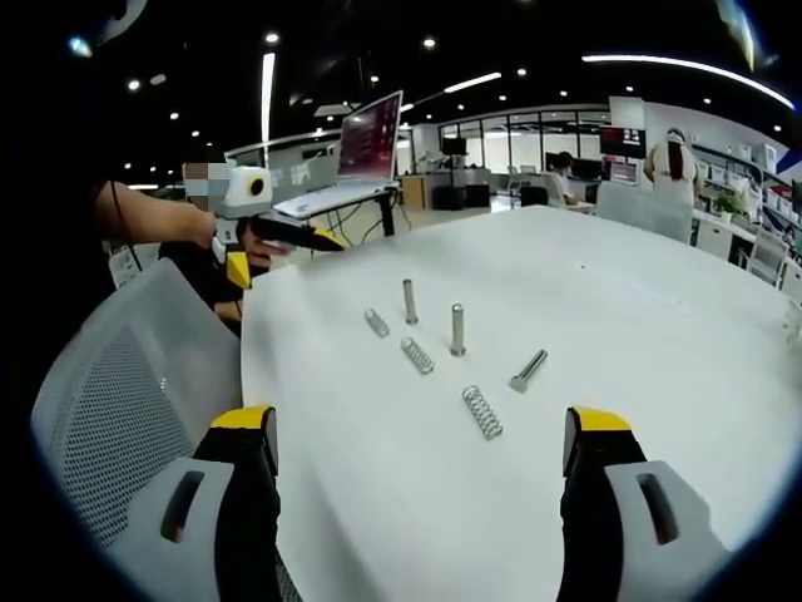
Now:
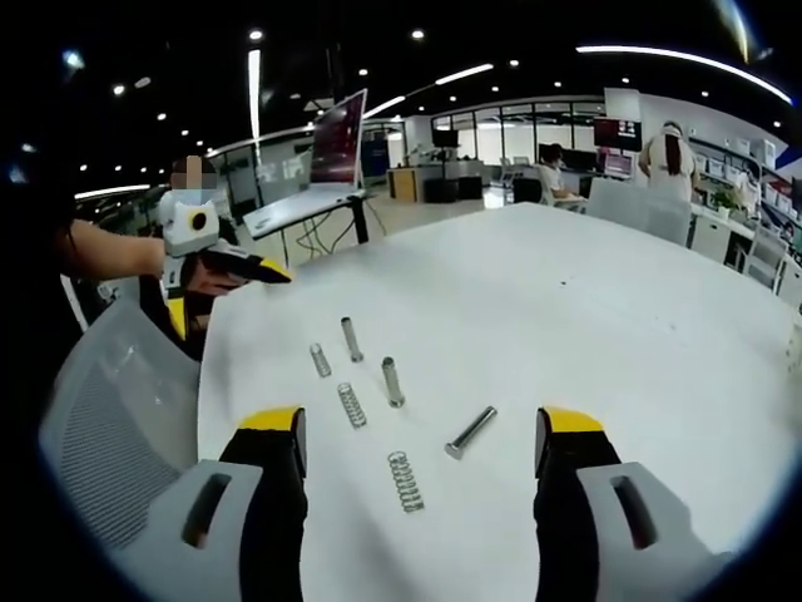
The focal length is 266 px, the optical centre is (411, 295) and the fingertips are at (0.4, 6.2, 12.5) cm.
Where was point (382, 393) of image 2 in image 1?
[444, 345]
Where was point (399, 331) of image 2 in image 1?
[447, 299]
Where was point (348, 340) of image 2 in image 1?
[407, 303]
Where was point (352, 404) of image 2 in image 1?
[418, 354]
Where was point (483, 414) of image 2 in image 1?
[537, 355]
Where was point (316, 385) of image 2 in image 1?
[375, 344]
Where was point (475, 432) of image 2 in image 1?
[533, 370]
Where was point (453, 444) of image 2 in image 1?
[519, 377]
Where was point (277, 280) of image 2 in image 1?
[331, 248]
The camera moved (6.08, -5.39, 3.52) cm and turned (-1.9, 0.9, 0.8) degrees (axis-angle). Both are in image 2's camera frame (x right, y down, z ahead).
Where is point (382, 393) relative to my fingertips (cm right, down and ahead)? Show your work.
In image 1: (444, 345)
Lens distortion: small
Without the rotation = (444, 345) rotated by (1.9, -0.9, -0.8) degrees = (440, 335)
Disparity in x = 440 - 382 = 58 px
Pixels from centre = 440 - 411 = 29 px
Depth = (focal length × move right - pixels from centre × move ahead) / disparity = (266 × 6.08 - 29 × 3.52) / 58 = (1617.28 - 102.08) / 58 = 1515.2 / 58 = 26.1 cm
Right of the camera ≈ -3.0 cm
Down from the camera ≈ 10.2 cm
Offset = (right, down, depth) - fingertips = (-3.0, 10.2, 26.1) - (0.4, 6.2, 12.5) = (-3.4, 4.0, 13.6) cm
Between the fingers? no
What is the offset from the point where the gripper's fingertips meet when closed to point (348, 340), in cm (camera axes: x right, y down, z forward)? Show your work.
In image 1: (407, 303)
Lens distortion: small
Without the rotation = (407, 303) rotated by (1.9, -0.9, -0.8) degrees = (403, 294)
Disparity in x = 403 - 348 = 55 px
Pixels from centre = 403 - 411 = -8 px
Depth = (focal length × move right - pixels from centre × move ahead) / disparity = (266 × 6.08 - (-8) × 3.52) / 55 = (1617.28 - (-28.16)) / 55 = 1645.44 / 55 = 29.9 cm
Right of the camera ≈ -7.3 cm
Down from the camera ≈ 5.3 cm
Offset = (right, down, depth) - fingertips = (-7.3, 5.3, 29.9) - (0.4, 6.2, 12.5) = (-7.7, -0.9, 17.4) cm
Between the fingers? no
